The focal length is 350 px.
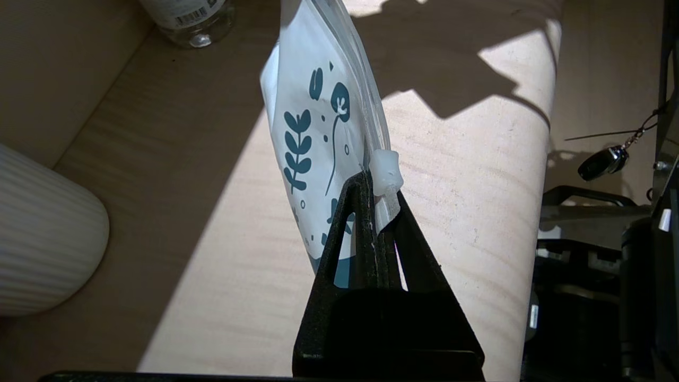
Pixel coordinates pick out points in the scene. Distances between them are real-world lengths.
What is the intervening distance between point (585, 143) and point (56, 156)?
4.033 feet

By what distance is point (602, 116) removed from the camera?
1.057m

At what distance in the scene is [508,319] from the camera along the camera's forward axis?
190 millimetres

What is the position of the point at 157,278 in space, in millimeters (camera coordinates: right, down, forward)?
(-119, 53, 220)

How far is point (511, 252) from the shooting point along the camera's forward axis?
0.202m

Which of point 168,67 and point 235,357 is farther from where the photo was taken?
point 168,67

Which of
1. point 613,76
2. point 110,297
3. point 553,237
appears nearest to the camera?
point 110,297

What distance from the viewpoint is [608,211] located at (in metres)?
0.693

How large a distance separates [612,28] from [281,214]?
1.493 m

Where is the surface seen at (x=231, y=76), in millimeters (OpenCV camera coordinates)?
(-92, -99, 284)

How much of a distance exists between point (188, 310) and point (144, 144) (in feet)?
0.456

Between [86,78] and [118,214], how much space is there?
12.3 centimetres

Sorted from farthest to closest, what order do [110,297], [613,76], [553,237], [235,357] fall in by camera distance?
[613,76] → [553,237] → [110,297] → [235,357]

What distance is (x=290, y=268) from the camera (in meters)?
0.212

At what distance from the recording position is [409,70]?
0.261m

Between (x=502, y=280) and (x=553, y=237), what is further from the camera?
(x=553, y=237)

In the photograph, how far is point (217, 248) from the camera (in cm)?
22.3

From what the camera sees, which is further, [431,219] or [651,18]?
[651,18]

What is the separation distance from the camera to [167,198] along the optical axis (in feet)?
0.799

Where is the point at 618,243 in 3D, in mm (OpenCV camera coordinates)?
(542, 93, 671)

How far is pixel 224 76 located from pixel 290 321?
205mm

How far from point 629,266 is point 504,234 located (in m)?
0.299

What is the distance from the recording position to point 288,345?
0.194 meters
